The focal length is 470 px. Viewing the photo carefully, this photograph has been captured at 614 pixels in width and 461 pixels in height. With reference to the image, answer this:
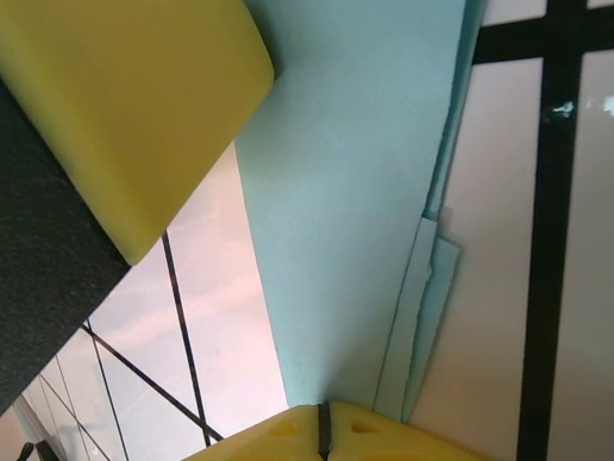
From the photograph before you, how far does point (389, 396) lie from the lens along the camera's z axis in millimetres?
79

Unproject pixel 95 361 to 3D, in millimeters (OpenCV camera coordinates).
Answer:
(-104, 65, 229)

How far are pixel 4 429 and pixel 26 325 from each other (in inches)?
31.15

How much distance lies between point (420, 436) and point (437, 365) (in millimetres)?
13

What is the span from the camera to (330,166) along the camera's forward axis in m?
0.076

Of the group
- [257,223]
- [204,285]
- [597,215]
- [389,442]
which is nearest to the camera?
[597,215]

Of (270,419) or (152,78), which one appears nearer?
(152,78)

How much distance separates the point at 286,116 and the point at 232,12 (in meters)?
0.018

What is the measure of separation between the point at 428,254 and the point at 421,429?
0.031 m

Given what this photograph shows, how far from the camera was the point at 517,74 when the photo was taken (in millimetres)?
51

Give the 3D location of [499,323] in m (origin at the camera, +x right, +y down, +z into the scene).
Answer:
(0.025, 0.012, 0.060)

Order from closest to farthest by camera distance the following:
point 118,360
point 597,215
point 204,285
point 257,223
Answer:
point 597,215 < point 257,223 < point 204,285 < point 118,360

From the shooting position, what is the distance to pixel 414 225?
66 millimetres

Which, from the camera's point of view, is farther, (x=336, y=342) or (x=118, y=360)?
(x=118, y=360)

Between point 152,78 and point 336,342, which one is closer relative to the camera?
point 152,78

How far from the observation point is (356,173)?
7.2 cm

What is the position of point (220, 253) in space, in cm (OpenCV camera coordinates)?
(-2.0, 0.5, 10.9)

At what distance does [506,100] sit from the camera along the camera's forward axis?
53mm

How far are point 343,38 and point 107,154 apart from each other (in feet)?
0.118

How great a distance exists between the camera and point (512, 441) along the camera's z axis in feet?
0.208

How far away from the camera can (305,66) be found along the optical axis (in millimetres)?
74

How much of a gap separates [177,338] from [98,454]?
21.8 cm

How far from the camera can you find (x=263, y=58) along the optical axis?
7.4cm
